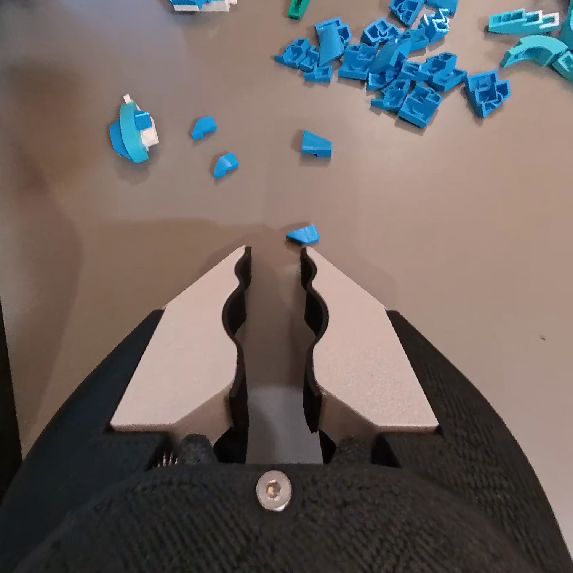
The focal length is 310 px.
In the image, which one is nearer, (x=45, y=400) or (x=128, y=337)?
(x=128, y=337)

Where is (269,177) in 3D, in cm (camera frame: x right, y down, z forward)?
(-1.0, -6.1, 16.7)

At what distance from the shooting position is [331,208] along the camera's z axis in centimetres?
16.0

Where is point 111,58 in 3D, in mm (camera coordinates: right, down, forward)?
(-115, -151, 193)

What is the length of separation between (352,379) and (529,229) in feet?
0.435

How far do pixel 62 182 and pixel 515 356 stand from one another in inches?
10.08

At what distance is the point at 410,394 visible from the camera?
0.235 ft

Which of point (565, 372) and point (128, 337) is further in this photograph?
point (565, 372)

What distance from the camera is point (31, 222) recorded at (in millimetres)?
175

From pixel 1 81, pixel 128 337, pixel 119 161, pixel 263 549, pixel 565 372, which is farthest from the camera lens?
pixel 1 81

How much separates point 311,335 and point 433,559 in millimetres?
105

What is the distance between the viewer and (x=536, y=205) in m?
0.149

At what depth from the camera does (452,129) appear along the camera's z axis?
0.161 meters

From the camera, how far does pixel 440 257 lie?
5.89 inches

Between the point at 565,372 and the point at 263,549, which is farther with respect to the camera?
the point at 565,372

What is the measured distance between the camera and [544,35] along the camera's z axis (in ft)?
0.541

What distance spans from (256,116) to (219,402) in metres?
0.164

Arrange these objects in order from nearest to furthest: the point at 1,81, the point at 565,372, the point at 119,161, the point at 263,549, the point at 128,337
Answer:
1. the point at 263,549
2. the point at 128,337
3. the point at 565,372
4. the point at 119,161
5. the point at 1,81

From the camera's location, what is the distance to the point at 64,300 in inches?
6.48

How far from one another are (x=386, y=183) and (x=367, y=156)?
0.019 meters

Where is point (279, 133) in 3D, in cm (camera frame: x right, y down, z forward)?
(-0.4, -8.7, 17.1)

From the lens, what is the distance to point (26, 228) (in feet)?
0.575

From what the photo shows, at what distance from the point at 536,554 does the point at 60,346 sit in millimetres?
192
